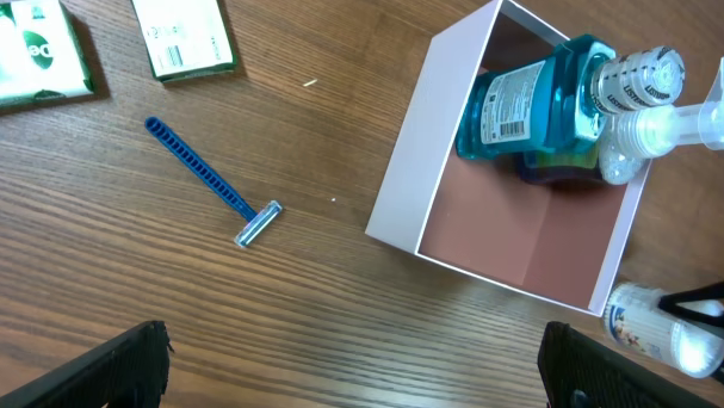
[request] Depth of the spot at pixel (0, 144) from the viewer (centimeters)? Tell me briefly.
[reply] Seen from the camera, the spot at pixel (0, 144) lies at a depth of 24.9 cm.
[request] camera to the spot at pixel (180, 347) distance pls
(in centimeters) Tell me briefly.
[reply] In camera coordinates, the spot at pixel (180, 347) has a depth of 29.6 cm.
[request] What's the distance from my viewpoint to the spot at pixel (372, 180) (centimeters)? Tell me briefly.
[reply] The distance between the lens and the spot at pixel (372, 180) is 34.1 cm.
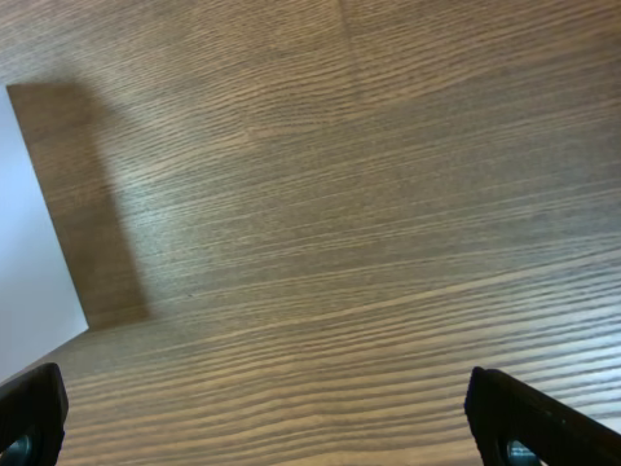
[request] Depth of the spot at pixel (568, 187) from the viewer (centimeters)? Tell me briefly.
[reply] Seen from the camera, the spot at pixel (568, 187) lies at a depth of 26.2 cm.
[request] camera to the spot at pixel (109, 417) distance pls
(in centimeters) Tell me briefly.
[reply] In camera coordinates, the spot at pixel (109, 417) has a depth of 31.5 cm.
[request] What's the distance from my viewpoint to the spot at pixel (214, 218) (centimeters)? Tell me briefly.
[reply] The distance between the lens and the spot at pixel (214, 218) is 28.4 cm.
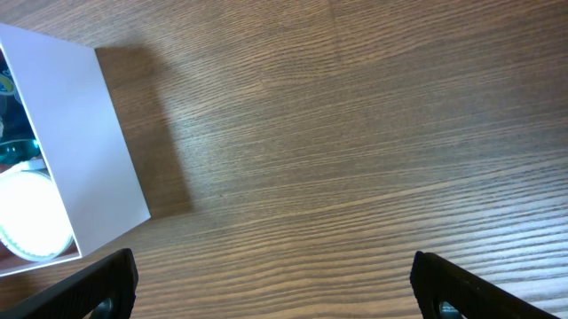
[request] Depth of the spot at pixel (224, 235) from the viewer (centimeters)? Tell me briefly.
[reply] Seen from the camera, the spot at pixel (224, 235) lies at a depth of 30.5 cm.
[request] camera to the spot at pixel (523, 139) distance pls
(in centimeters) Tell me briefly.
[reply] In camera coordinates, the spot at pixel (523, 139) has a depth of 24.3 cm.
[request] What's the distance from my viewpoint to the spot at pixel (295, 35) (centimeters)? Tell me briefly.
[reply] The distance between the lens and the spot at pixel (295, 35) is 26.2 cm.
